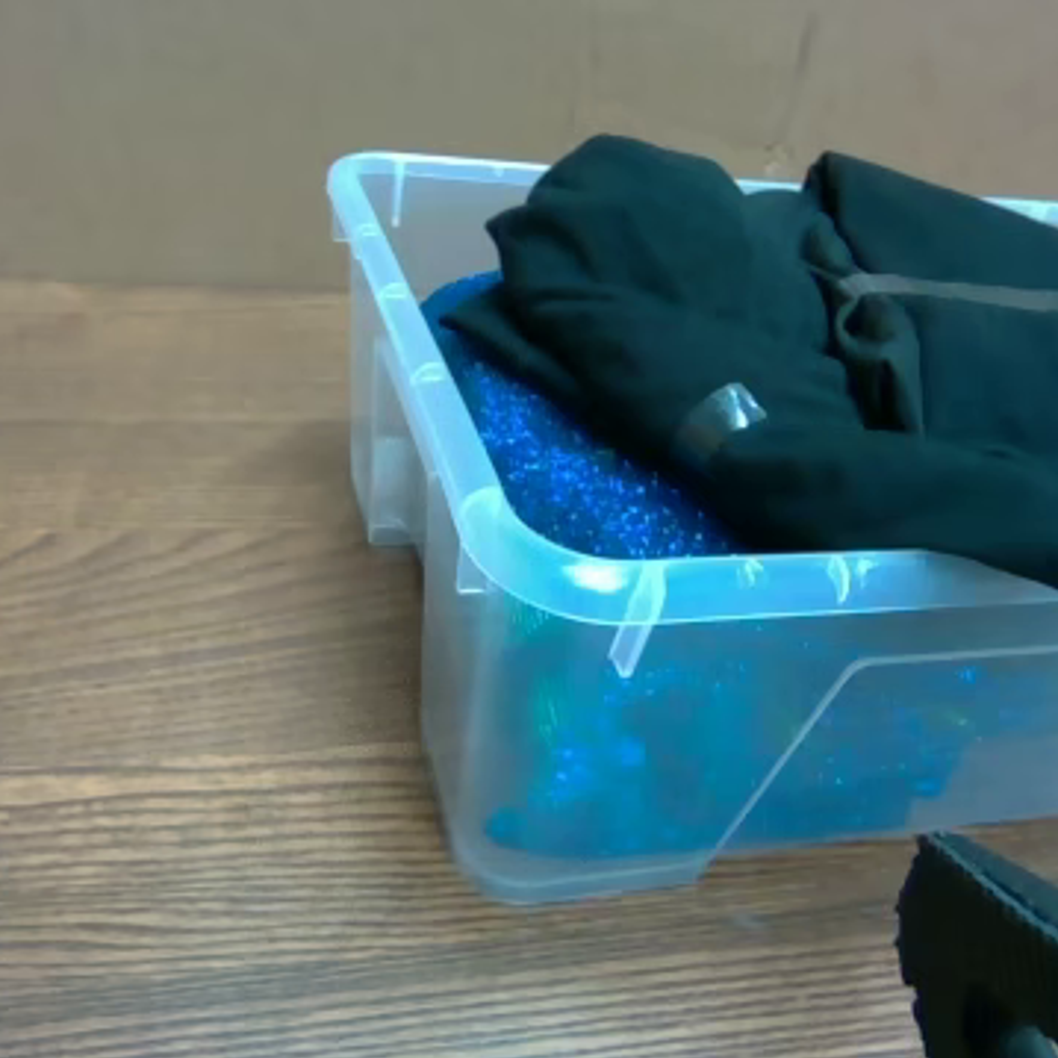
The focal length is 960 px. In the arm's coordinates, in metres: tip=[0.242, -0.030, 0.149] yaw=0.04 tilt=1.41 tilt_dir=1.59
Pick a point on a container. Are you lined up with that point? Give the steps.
Container: pixel (691, 708)
Going straight down, the gripper lands: below the picture
Gap right in the picture ≈ 0.067 m
Gap up in the picture ≈ 0.095 m
Picture right, in the arm's axes = (cos(yaw), sin(yaw)) = (cos(0.04), sin(0.04)) = (0.999, 0.040)
Picture up, in the arm's axes = (-sin(yaw), cos(yaw)) = (-0.040, 0.999)
Move = gap right * picture right + gap up * picture up = 0.067 * (0.999, 0.040) + 0.095 * (-0.040, 0.999) = (0.063, 0.098) m
New position = tip + move = (0.242, -0.030) + (0.063, 0.098) = (0.305, 0.068) m
Distance to move = sqrt(0.063^2 + 0.098^2) = 0.117 m
Lined up (within 0.02 m)? 0.117 >= 0.02, so no
